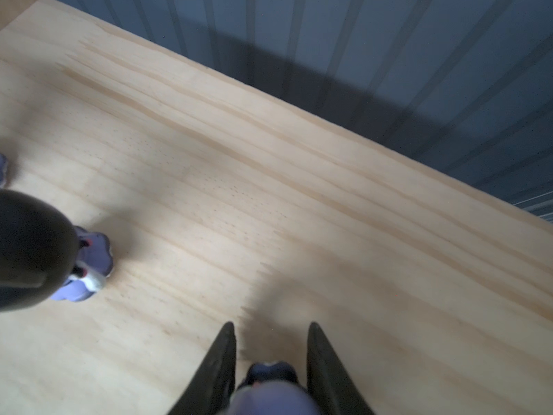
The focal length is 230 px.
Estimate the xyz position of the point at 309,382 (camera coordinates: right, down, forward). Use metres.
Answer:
(0.013, 0.063, 0.092)

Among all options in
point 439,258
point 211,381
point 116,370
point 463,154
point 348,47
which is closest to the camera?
point 211,381

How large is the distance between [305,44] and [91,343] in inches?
12.66

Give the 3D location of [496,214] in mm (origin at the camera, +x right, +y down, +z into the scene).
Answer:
(123, 3, 133)

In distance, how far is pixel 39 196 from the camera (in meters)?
0.113

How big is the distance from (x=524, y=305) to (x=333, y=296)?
0.097 meters

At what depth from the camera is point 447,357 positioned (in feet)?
0.359

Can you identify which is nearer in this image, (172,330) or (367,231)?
(172,330)

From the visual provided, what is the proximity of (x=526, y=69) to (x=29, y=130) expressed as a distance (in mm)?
397

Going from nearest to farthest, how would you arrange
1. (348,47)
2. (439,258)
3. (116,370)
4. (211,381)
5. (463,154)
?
(211,381) < (116,370) < (439,258) < (348,47) < (463,154)

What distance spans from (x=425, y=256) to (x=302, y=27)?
0.264 metres

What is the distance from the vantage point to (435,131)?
0.321 meters

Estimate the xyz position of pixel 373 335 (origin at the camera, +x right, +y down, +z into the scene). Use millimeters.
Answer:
(44, 54, 109)

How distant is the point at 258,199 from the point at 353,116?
287 mm

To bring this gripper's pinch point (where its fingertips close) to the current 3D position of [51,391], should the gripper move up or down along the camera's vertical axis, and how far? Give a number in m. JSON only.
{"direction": "down", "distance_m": 0.020}

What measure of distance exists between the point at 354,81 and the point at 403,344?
11.29 inches

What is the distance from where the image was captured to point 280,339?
0.105m

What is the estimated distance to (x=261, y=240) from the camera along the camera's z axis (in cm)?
11.7

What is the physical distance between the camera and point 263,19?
0.271 m

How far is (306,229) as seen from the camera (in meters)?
0.121

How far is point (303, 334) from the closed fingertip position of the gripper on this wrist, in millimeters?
19

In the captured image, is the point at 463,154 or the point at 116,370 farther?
the point at 463,154

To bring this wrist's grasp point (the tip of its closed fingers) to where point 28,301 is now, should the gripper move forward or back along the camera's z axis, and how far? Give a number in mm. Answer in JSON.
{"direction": "back", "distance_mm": 31}

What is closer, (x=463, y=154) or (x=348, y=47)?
(x=348, y=47)

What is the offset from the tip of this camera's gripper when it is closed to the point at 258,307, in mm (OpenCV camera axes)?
(-6, -5, 12)

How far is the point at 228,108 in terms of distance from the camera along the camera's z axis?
0.138 m

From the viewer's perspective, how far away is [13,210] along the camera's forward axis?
0.064m
